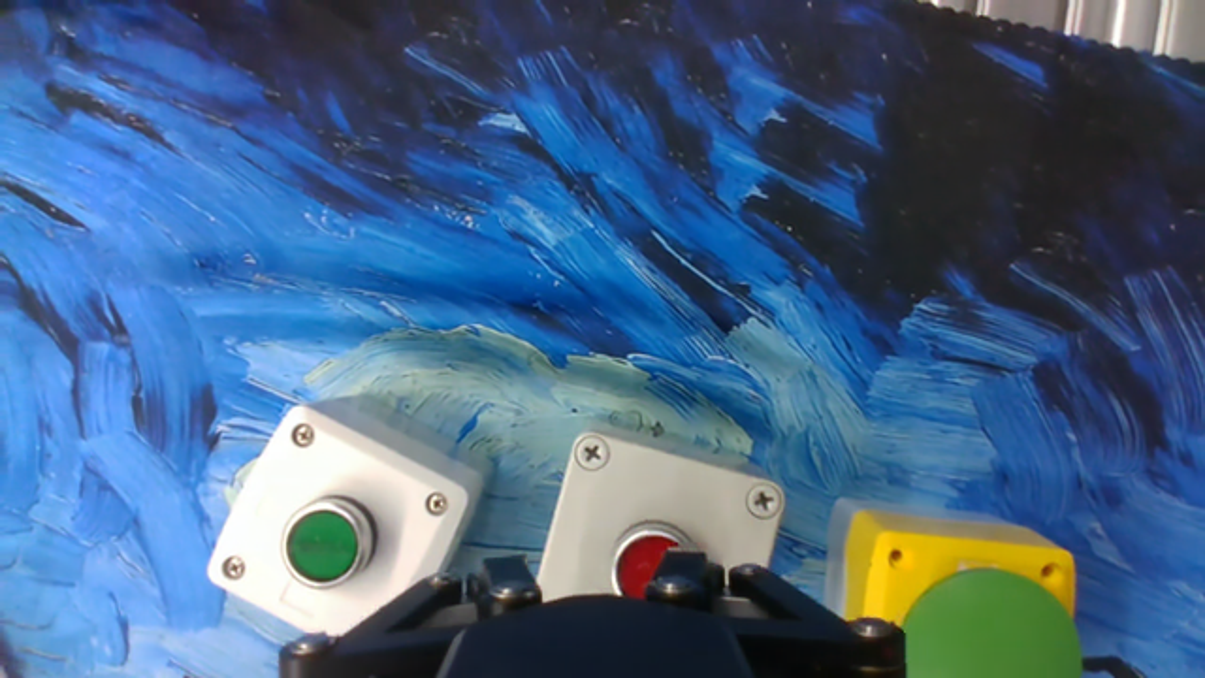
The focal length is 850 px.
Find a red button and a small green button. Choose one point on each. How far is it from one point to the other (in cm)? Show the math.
Red button: at (633, 567), depth ~ 26.6 cm
Small green button: at (324, 539), depth ~ 27.8 cm
Gap in the image plane ~ 10.1 cm
Depth gap = 27.8 - 26.6 = 1.2 cm
Distance = sqrt(gap in the image plane**2 + depth gap**2) = sqrt(10.1**2 + 1.2**2) = 10.2 cm
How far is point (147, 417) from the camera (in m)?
0.362
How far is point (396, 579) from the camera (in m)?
0.288
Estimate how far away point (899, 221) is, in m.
0.358
